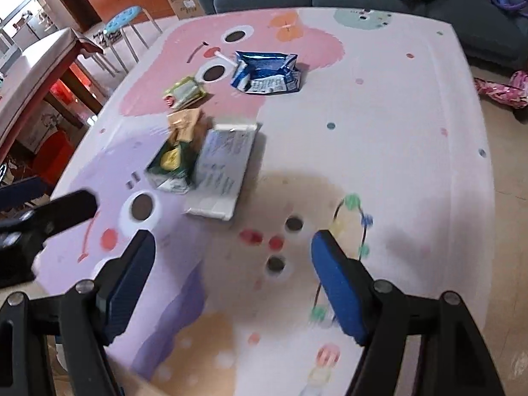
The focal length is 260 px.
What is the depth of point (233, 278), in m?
0.24
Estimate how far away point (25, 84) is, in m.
0.80
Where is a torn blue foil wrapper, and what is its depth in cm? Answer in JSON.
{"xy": [266, 72], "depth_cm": 36.1}
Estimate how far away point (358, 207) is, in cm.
24.0
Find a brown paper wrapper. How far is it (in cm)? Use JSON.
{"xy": [184, 122], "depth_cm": 32.6}
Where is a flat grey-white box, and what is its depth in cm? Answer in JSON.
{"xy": [228, 164], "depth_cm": 28.9}
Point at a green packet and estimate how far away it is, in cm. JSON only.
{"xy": [172, 164], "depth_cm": 29.9}
